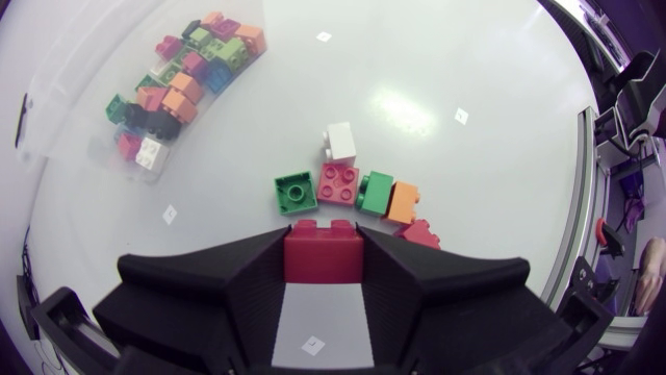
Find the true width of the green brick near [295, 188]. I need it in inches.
I'd say 1.3 inches.
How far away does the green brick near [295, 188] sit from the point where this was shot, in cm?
About 19.7 centimetres from the camera.
